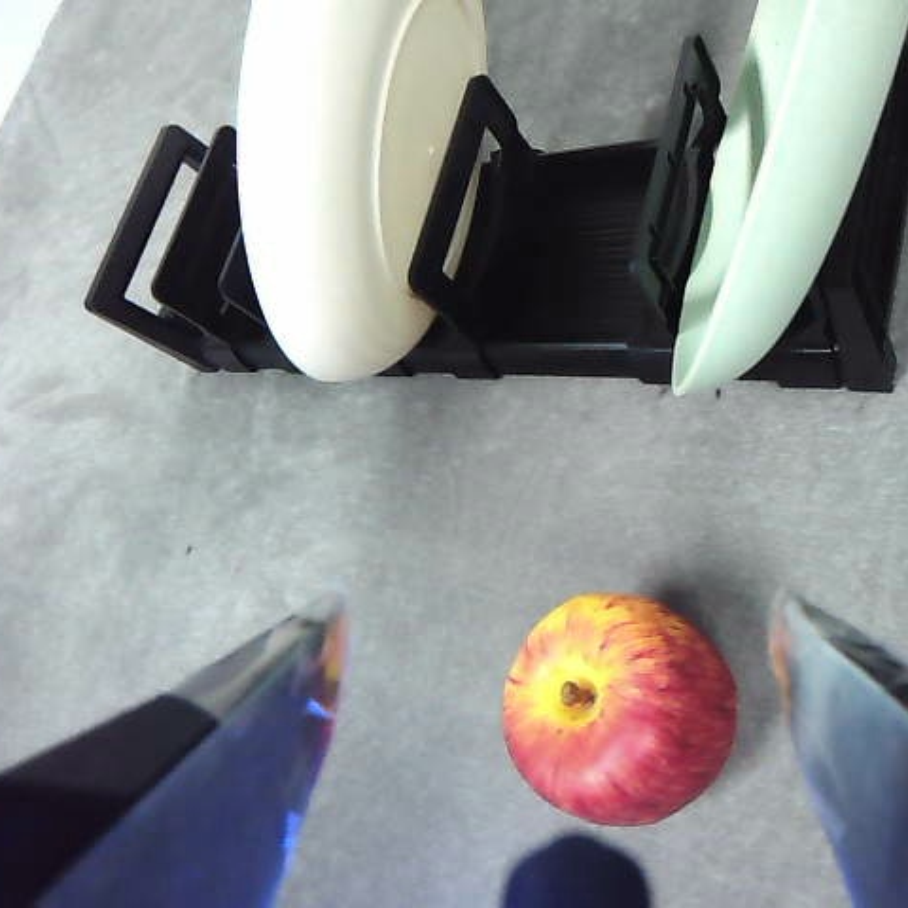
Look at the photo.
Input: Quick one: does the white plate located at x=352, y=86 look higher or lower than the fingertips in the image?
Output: higher
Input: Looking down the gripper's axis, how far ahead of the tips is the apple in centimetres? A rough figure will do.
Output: 9
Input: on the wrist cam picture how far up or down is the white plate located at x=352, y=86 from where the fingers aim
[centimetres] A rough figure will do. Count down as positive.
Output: -8
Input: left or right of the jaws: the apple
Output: right
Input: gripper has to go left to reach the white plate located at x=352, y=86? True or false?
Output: true
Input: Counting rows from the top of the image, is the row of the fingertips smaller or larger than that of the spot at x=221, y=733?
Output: smaller
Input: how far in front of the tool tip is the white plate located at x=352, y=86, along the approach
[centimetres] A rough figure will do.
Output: 18
